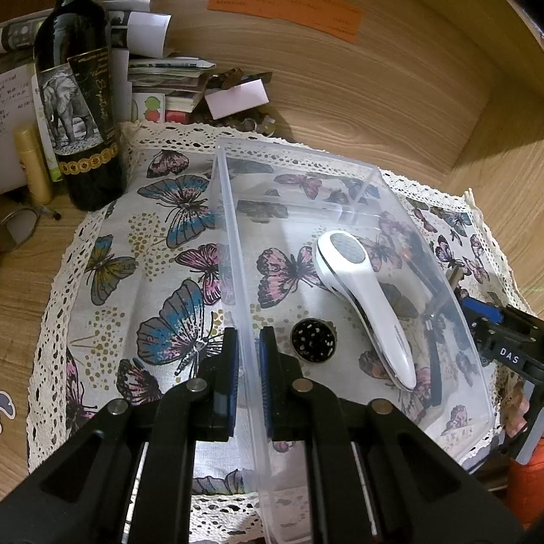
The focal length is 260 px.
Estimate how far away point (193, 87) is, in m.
0.214
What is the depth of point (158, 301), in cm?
17.9
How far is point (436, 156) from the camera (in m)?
0.381
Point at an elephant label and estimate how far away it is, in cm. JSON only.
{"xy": [80, 112], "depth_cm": 14.7}
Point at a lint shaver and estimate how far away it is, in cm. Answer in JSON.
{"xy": [367, 301], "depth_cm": 18.1}
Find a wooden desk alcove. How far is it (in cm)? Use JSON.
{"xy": [437, 104], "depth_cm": 29.2}
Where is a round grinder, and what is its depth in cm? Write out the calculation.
Location: (312, 340)
Opposite edges: (309, 362), (317, 318)
Apparent size = √((317 - 309)² + (362 - 318)²) = 45 px
Actual size ≈ 3.1 cm
Depth = focal length × actual size / apparent size = 260 × 3.1 / 45 = 17.9 cm
